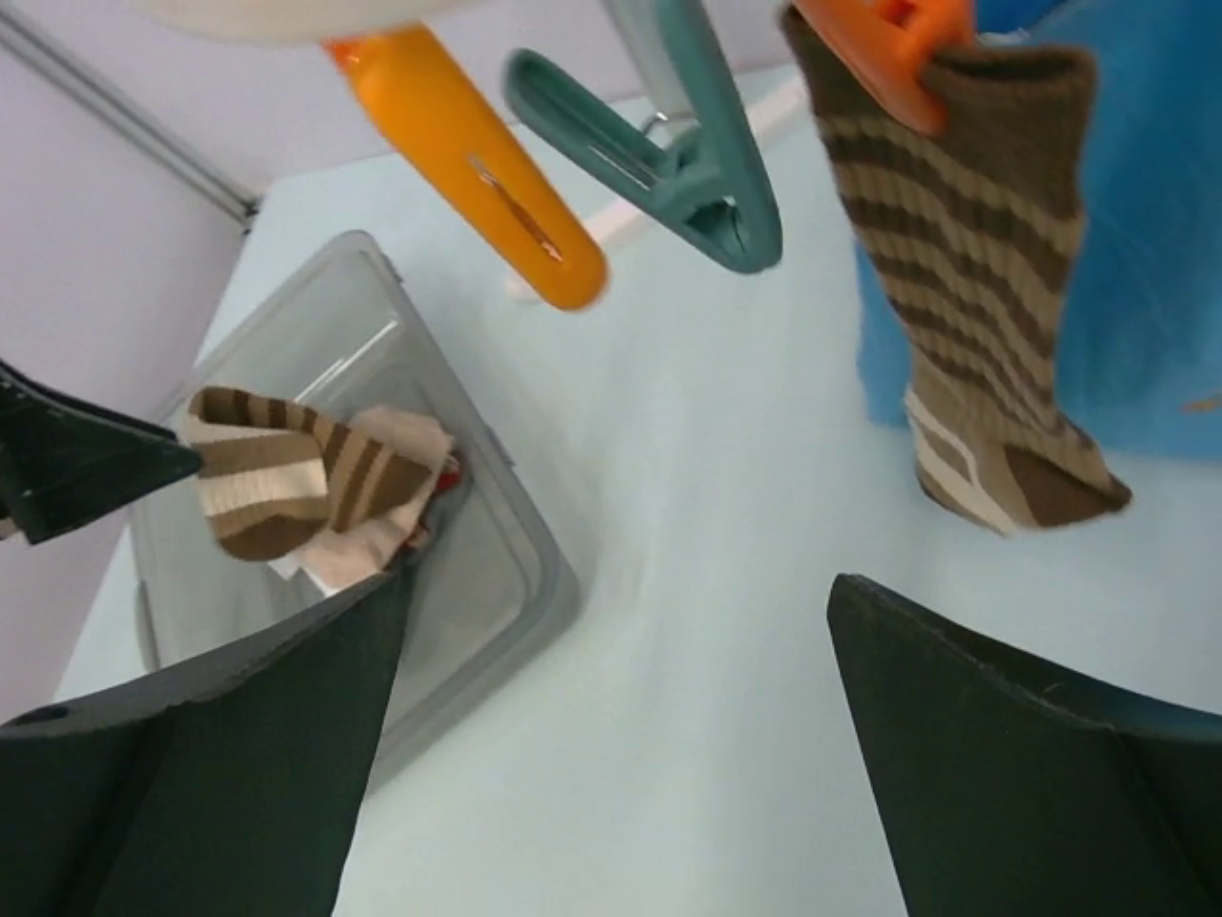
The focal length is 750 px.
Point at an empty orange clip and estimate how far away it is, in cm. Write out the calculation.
Position in the image: (468, 172)
Opposite edges: (436, 188), (508, 132)
Size in pixels = sqrt((508 - 436)^2 + (188 - 132)^2) = 91 px
Actual size ≈ 1.7 cm
Depth = focal length * actual size / size in pixels = 750 * 1.7 / 91 = 14.0 cm
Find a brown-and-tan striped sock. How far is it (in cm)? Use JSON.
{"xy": [978, 287], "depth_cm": 19.2}
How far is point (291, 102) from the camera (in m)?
0.772
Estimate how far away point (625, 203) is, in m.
0.604
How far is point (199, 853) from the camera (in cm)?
7.8
